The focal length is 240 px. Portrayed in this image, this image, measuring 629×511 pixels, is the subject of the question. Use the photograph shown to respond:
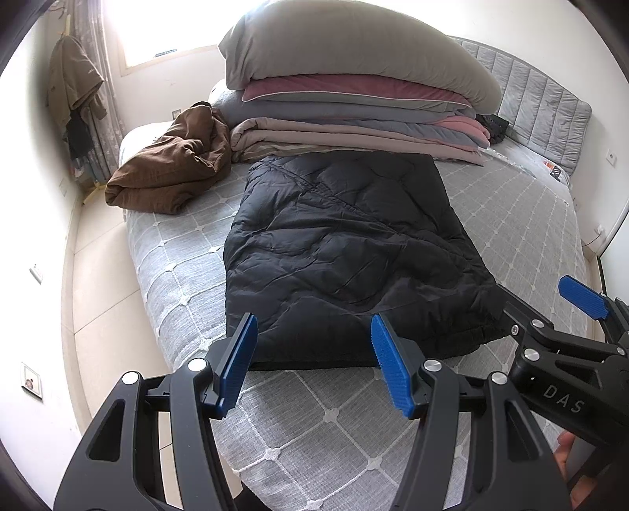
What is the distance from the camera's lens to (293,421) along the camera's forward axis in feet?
0.64

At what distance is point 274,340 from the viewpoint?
0.19m

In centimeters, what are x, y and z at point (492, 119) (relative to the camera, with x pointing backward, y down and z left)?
(-103.6, -87.6, -114.4)

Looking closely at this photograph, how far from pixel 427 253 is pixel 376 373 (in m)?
0.14

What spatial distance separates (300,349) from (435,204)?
0.769 feet

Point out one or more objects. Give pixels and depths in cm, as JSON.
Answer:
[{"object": "black jacket", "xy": [346, 256], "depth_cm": 21.6}]

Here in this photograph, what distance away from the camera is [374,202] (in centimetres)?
25.8

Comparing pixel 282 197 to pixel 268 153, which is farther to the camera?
pixel 268 153

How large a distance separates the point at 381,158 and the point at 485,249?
10.90 inches

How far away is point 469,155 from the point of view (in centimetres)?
64.0

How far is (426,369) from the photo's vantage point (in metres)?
0.07

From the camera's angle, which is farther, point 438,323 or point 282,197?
point 282,197

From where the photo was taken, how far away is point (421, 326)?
0.18 meters

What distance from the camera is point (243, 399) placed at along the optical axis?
20.8cm

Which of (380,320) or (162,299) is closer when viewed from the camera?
(380,320)

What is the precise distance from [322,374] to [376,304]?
0.334ft

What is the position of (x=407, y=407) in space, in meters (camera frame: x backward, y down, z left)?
(-0.065, 0.050, -0.031)

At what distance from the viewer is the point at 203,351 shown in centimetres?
23.7
